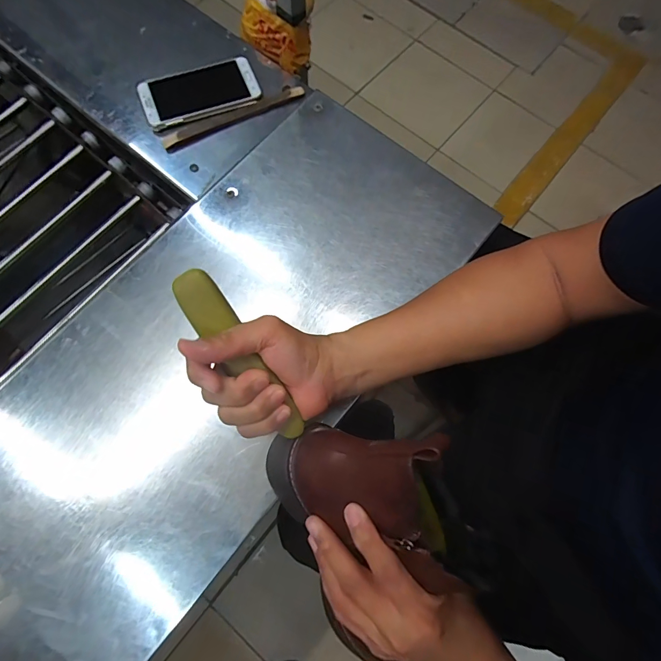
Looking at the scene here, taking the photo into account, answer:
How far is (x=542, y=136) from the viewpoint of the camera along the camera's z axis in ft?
5.002

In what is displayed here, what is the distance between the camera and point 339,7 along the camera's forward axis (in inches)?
59.73

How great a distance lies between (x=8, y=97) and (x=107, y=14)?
0.189 m

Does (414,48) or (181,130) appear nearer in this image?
(181,130)

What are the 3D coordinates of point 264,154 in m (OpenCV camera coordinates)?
(-0.084, -0.221, 0.469)

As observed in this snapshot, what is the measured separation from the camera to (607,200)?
4.230 feet

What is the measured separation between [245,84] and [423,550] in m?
0.562

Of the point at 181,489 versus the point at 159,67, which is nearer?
the point at 181,489

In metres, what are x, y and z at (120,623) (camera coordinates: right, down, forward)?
(-0.194, 0.271, 0.344)

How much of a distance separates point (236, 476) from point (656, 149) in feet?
7.250

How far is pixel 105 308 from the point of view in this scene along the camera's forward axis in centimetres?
41.7

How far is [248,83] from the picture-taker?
1.619ft

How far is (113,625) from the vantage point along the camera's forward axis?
1.126 ft

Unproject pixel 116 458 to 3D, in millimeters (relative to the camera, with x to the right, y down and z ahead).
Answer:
(-218, 131, 380)

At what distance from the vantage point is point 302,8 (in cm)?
49.3

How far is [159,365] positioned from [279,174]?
0.881 ft

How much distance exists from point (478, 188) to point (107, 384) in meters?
1.453

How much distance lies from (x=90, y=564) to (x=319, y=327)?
0.320m

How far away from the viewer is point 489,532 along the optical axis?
39.7cm

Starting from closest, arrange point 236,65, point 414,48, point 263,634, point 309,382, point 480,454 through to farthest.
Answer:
point 309,382 → point 480,454 → point 236,65 → point 263,634 → point 414,48

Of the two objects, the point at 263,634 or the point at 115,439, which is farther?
the point at 263,634

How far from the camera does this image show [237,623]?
96.1 centimetres

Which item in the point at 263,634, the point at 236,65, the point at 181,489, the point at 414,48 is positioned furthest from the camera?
the point at 414,48
